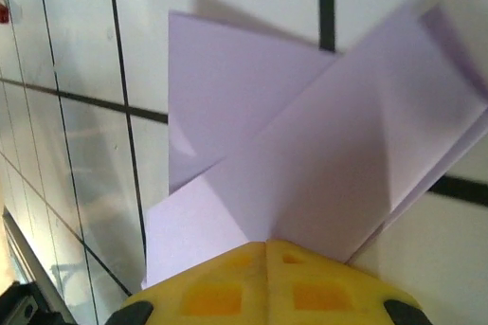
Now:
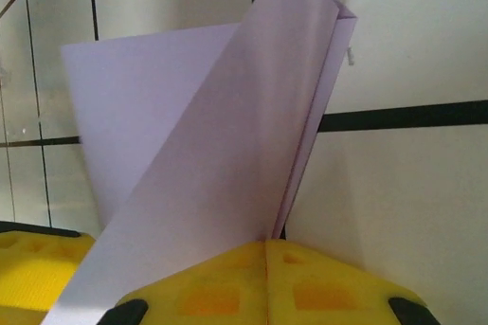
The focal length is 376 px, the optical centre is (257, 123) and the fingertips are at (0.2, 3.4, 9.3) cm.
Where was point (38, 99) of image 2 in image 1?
[52, 46]
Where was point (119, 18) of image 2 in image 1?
out of view
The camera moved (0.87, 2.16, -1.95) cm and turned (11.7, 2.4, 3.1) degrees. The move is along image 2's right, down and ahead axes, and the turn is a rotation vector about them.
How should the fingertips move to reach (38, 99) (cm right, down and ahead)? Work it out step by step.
Match in image 1: (52, 46)
Lens distortion: small
Corrected for the turn = (52, 46) rotated by (-11.7, -2.4, -3.1) degrees = (33, 135)
Disparity in y = 135 - 99 = 36 px
Pixels from centre = 135 - 123 = 12 px
Depth = (focal length * move down - pixels from centre * move ahead) / disparity = (376 * 2.16 - 12 * (-1.95)) / 36 = (812.16 - (-23.4)) / 36 = 835.56 / 36 = 23.2 cm
Right of the camera: about -13.7 cm
Down from the camera: about -1.5 cm
Offset = (right, down, depth) - fingertips = (-13.7, -1.5, 23.2) - (0.2, 3.4, 9.3) = (-13.9, -4.9, 13.9) cm
Would closing now pinch that exact spot? no
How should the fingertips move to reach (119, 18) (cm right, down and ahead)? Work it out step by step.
Match in image 1: out of view, so can't triangulate
Depth: about 14.8 cm
Right of the camera = (x - centre x) * depth / focal length = (119 - 257) * 14.8 / 376 = -5.4 cm
Down from the camera = (y - centre y) * depth / focal length = (18 - 123) * 14.8 / 376 = -4.1 cm
Offset = (right, down, depth) - fingertips = (-5.4, -4.1, 14.8) - (0.2, 3.4, 9.3) = (-5.6, -7.5, 5.5) cm
Would closing now pinch that exact spot? no
